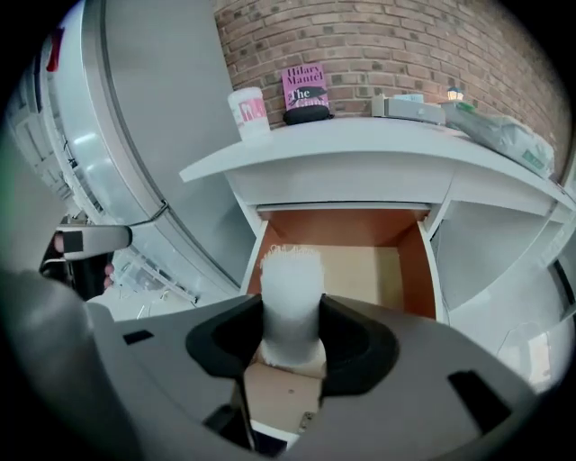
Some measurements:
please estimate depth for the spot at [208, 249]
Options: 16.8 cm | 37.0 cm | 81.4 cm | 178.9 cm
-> 37.0 cm
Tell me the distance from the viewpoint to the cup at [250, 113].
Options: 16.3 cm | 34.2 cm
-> 16.3 cm
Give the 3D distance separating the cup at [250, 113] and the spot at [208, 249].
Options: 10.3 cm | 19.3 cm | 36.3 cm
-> 36.3 cm
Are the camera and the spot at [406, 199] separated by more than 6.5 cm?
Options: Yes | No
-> Yes
